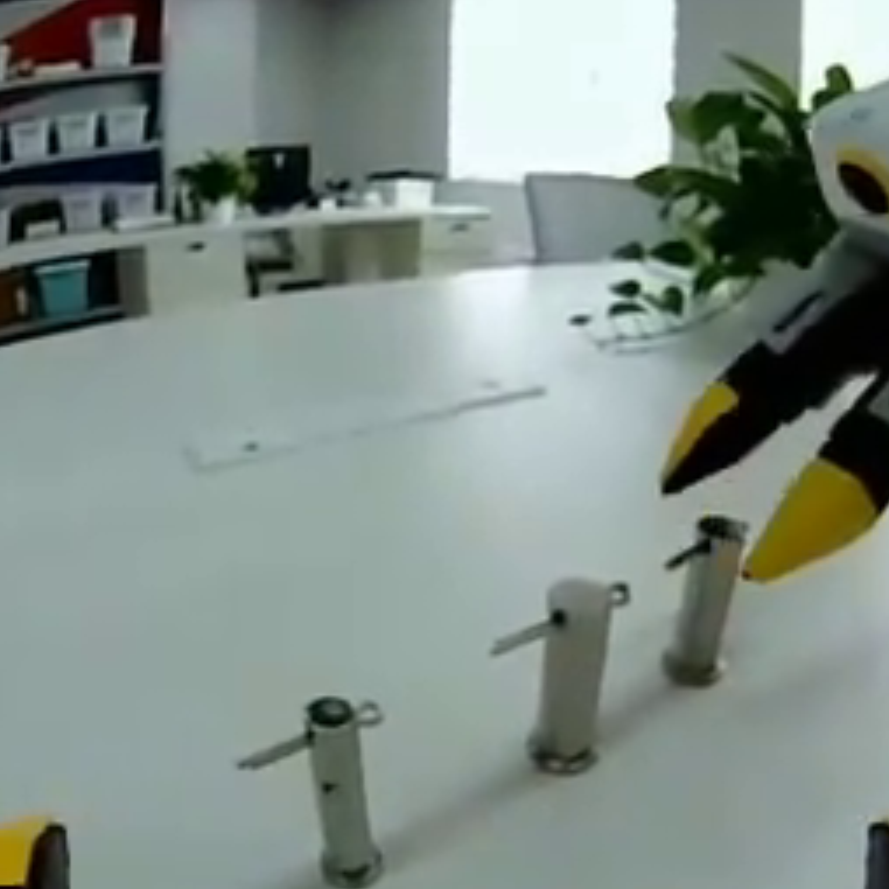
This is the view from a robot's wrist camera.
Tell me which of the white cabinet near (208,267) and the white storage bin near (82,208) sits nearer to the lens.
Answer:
The nearer one is the white cabinet.
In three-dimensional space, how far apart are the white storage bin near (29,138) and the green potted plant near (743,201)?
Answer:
Straight line: 190.0 in.
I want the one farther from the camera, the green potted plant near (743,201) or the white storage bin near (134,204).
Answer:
The white storage bin is further.
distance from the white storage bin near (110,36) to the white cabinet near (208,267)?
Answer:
About 117.0 in, straight-line.
